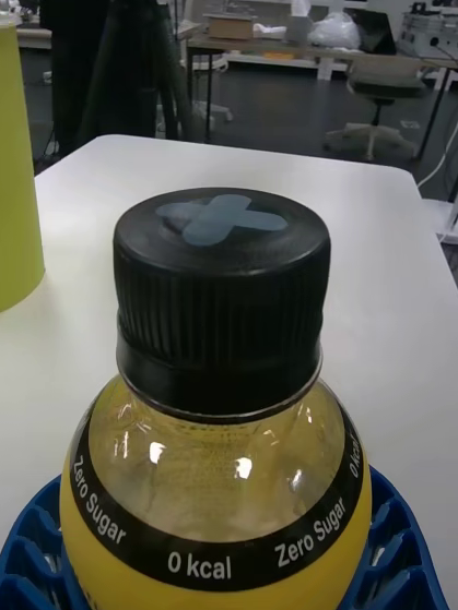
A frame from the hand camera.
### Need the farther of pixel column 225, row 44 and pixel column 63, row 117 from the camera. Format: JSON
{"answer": "pixel column 225, row 44"}

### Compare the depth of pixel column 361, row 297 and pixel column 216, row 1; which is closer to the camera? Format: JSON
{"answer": "pixel column 361, row 297"}

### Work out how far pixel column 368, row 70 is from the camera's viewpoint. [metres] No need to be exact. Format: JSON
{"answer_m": 2.9}

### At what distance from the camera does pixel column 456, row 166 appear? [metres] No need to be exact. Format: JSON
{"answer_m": 3.0}

